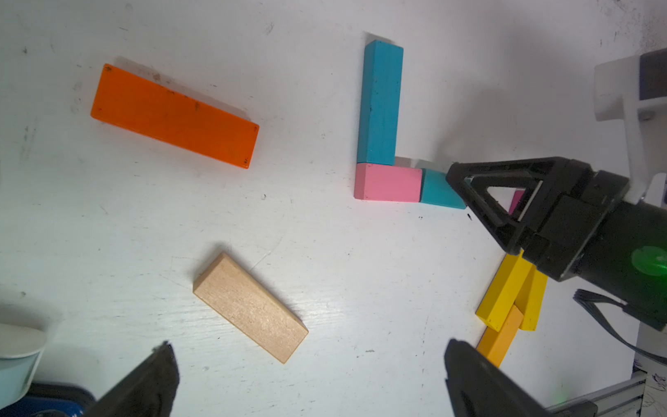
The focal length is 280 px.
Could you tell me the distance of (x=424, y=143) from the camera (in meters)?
0.267

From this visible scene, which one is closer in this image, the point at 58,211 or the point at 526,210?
the point at 58,211

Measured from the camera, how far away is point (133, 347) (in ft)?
0.575

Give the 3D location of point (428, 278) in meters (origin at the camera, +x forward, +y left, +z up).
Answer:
(0.290, -0.096, -0.067)

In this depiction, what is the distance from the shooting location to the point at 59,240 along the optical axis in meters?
0.151

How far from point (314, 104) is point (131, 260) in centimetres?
16.1

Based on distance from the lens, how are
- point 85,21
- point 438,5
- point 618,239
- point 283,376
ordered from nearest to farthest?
point 85,21
point 618,239
point 283,376
point 438,5

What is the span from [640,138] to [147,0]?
0.318m

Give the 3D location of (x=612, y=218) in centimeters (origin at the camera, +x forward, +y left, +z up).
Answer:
(18.2, -17.1, -0.6)

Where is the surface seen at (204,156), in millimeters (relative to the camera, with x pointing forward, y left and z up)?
(181, 88, 33)

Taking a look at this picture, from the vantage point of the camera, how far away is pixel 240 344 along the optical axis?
20.9cm

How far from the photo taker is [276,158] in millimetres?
204

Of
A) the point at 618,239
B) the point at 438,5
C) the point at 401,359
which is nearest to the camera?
the point at 618,239

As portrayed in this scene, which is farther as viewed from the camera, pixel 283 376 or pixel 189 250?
pixel 283 376

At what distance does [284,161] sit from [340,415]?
0.222 m

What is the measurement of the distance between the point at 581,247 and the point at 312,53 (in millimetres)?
216

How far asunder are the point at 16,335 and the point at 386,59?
0.289m

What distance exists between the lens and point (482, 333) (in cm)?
34.2

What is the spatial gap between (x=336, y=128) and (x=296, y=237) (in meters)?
0.088

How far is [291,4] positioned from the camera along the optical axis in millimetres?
195

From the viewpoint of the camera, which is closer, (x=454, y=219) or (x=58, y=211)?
(x=58, y=211)

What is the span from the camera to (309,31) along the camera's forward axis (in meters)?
0.203

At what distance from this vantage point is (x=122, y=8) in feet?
0.495
